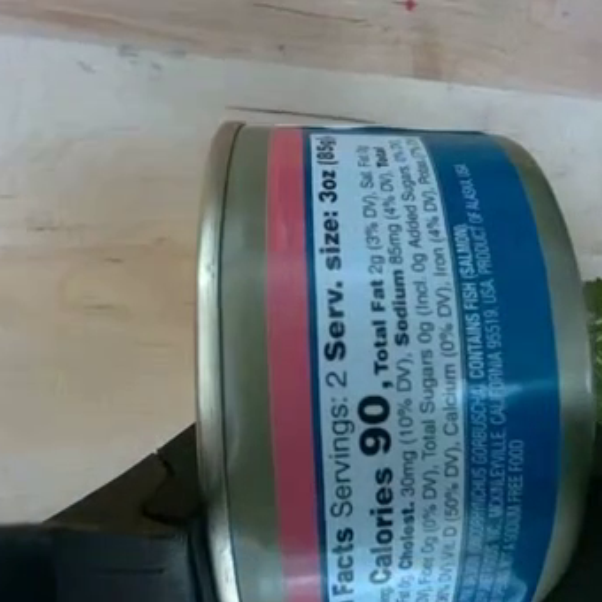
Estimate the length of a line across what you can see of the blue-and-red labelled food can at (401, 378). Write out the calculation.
Physical size: about 4.4 cm
Endpoints: (199, 378), (590, 378)
Size in the image = 590 - 199 = 391 px
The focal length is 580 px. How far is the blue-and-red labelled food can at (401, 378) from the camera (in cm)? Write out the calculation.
Depth = focal length * physical size / size in the image = 580 * 4.4 / 391 = 6.5 cm
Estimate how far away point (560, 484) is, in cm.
6.7
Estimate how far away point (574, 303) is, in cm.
6.7
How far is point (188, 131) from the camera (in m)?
0.132
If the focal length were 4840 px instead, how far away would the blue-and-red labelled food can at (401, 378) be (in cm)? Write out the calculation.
Depth = focal length * physical size / size in the image = 4840 * 4.4 / 391 = 54.5 cm
